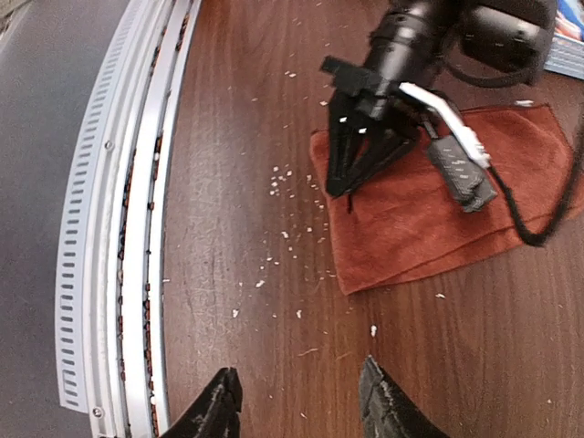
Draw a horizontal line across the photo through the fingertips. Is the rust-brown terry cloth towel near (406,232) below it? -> No
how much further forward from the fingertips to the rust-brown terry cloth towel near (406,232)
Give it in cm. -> 17.2 cm
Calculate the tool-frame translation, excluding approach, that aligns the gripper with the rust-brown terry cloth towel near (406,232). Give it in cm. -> 9.5 cm to the right and 3.0 cm down
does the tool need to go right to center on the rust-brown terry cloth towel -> Yes
